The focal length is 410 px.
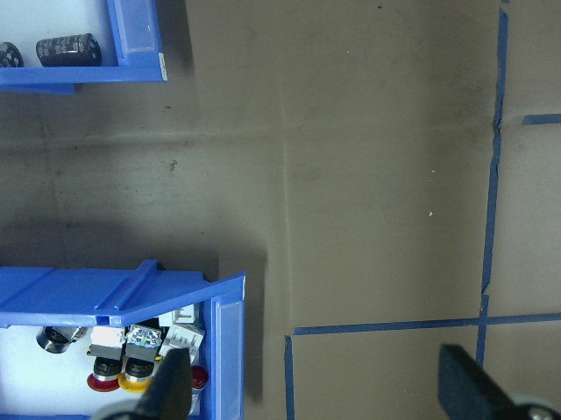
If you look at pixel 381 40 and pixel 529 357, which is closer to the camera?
pixel 381 40

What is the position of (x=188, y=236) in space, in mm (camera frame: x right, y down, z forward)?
(-109, 31, 461)

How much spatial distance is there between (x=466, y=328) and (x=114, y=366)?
0.41m

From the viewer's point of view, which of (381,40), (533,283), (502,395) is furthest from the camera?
(533,283)

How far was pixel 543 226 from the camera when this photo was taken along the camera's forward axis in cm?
46.6

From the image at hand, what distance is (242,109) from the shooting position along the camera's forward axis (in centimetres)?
43.0

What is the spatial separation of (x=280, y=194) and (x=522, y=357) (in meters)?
0.37

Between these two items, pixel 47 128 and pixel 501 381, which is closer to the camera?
pixel 47 128

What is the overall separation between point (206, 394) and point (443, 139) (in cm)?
39.5

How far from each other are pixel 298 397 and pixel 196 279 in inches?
8.16

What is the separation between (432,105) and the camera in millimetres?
433

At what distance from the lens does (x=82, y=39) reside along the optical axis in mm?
366

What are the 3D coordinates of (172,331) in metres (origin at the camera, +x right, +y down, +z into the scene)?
(-0.119, 0.130, 0.430)

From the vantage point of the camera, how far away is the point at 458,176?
1.479 ft

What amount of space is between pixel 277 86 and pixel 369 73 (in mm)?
97

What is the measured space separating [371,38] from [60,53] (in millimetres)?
298

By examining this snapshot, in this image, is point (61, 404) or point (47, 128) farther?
point (61, 404)

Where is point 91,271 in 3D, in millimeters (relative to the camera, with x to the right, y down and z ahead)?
(-217, 70, 457)

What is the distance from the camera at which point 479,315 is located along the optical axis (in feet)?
1.61

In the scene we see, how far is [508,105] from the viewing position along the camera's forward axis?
0.43 m

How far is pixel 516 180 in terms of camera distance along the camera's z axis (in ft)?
1.49

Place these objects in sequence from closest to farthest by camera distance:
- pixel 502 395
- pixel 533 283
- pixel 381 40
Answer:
pixel 502 395
pixel 381 40
pixel 533 283

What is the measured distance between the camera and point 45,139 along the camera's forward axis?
43.4 centimetres
